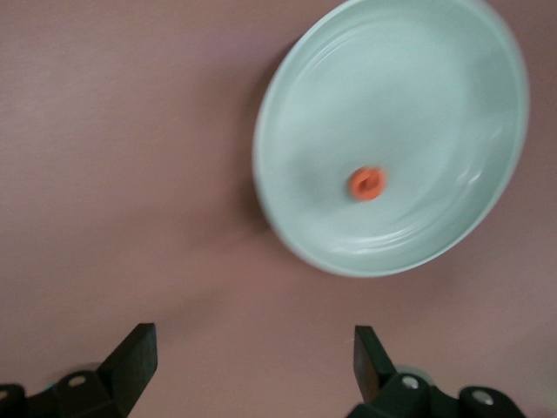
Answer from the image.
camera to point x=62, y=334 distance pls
Roughly 26.8 centimeters from the viewpoint.
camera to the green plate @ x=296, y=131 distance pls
Roughly 23.3 centimeters from the viewpoint.
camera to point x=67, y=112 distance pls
Roughly 21.0 centimeters from the viewpoint.
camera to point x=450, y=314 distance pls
Roughly 33.9 centimeters from the viewpoint.
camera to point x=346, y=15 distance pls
Roughly 19.8 centimeters from the viewpoint.
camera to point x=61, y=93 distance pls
Roughly 20.6 centimeters from the viewpoint.
